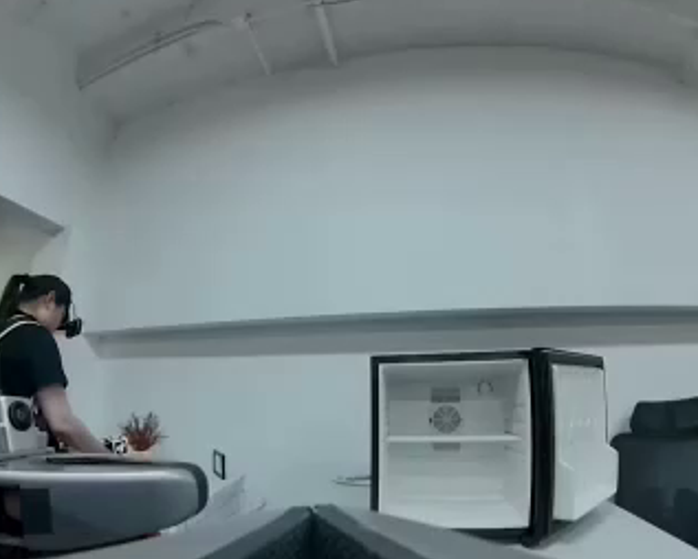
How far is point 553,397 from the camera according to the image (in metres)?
0.72

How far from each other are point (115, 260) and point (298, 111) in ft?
4.81

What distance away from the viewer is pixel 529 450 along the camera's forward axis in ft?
2.32

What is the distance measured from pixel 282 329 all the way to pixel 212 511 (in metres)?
0.91

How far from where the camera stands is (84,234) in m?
1.95

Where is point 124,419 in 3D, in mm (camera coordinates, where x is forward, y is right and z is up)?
(1620, -1361, -806)

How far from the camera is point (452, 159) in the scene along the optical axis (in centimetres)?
165.4

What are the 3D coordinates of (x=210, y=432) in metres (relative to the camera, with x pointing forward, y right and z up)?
(1.496, -0.714, -0.776)

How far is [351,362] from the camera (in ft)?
4.95

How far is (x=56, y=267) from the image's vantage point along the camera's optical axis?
1.76 m

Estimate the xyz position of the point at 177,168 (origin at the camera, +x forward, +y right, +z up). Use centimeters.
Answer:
(199.7, -108.1, 75.7)

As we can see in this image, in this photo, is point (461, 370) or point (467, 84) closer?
point (461, 370)

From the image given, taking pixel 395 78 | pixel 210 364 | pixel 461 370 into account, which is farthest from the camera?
pixel 395 78

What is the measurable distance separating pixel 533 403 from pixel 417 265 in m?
0.85

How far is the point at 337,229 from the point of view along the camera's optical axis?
1.62 meters

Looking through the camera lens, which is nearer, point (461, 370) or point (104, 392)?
point (461, 370)

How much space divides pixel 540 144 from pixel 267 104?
5.148 feet

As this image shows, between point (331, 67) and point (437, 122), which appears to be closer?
point (437, 122)

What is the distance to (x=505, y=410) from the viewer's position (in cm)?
93.2

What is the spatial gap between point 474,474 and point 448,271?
0.85 meters

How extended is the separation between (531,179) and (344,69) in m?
1.29

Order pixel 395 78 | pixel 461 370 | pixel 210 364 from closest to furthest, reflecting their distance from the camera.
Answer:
pixel 461 370 < pixel 210 364 < pixel 395 78

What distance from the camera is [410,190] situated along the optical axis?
1627 mm
